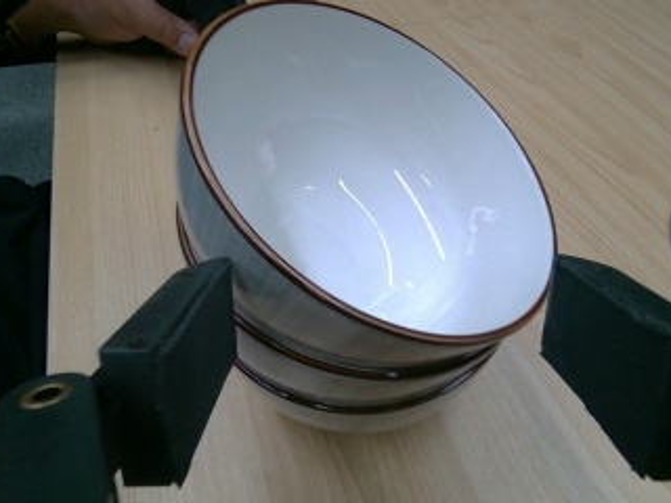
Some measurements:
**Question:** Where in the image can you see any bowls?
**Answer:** <359, 210>

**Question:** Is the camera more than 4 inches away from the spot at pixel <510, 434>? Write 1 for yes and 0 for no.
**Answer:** 1

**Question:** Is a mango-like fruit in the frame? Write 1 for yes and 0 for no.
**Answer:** 0

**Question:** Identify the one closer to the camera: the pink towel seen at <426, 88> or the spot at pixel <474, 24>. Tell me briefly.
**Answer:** I can't find the pink towel in this picture.

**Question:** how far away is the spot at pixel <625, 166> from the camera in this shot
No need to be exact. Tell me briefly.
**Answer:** Close to 12 inches.

